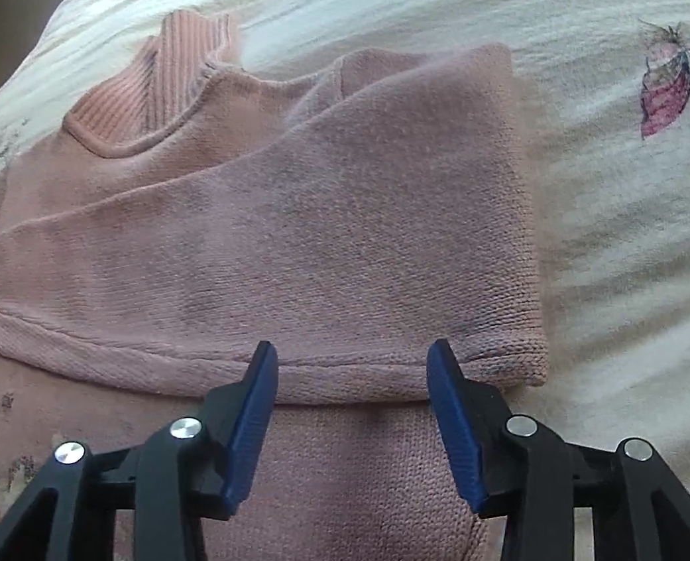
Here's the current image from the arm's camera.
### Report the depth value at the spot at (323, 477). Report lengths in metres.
0.136 metres

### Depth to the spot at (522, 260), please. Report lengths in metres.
0.138 metres

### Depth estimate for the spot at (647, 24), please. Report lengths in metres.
0.141 metres

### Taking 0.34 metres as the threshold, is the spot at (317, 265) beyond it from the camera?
no

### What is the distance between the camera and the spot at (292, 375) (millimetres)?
155 millimetres

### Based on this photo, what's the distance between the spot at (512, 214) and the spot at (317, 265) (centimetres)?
8.2 centimetres

